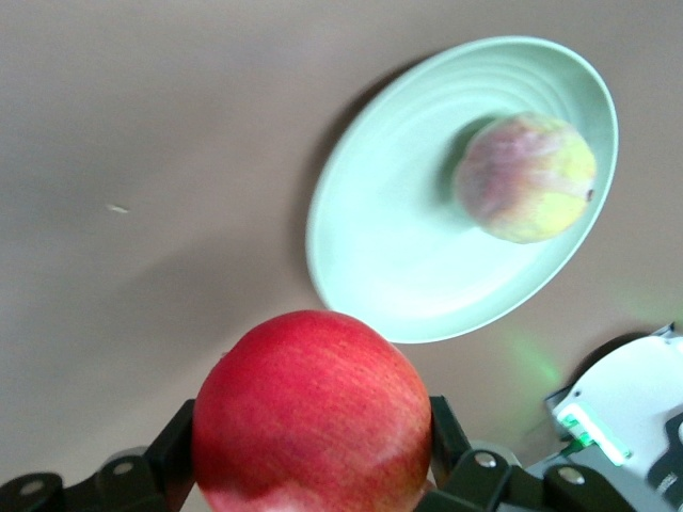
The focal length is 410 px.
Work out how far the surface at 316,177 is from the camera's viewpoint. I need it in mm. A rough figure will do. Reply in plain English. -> 256 mm.
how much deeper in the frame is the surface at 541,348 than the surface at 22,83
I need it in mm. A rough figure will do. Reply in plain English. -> About 260 mm further away.
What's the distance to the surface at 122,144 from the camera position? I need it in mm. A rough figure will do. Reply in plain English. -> About 213 mm from the camera.
